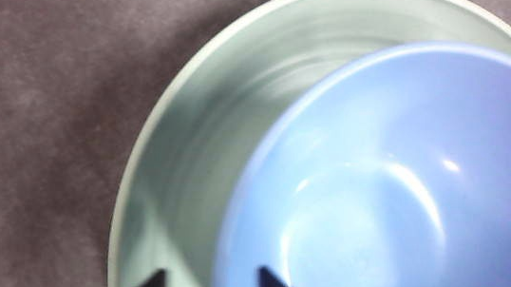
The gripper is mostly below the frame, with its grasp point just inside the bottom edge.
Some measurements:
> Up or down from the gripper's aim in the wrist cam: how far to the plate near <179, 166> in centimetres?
up by 2.1 cm
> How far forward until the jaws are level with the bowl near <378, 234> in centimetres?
3.8 cm
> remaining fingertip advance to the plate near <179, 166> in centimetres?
3.8 cm
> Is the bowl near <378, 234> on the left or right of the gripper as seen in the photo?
right
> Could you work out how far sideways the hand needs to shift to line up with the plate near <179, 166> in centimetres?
left by 1.3 cm
